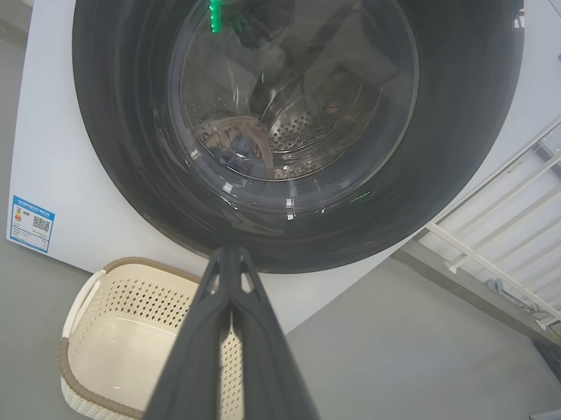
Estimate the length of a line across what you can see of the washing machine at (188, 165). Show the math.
Real size ≈ 68.0 cm
Edges: (12, 165), (499, 165)
Apparent size = 499 − 12 = 487 px
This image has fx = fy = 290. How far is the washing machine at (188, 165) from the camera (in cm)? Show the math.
Depth = focal length × real size / apparent size = 290 × 68.0 / 487 = 40.5 cm
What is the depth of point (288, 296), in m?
0.535
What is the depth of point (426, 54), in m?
0.289
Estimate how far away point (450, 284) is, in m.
1.382
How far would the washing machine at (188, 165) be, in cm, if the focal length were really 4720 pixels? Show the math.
Depth = focal length × real size / apparent size = 4720 × 68.0 / 487 = 659.1 cm
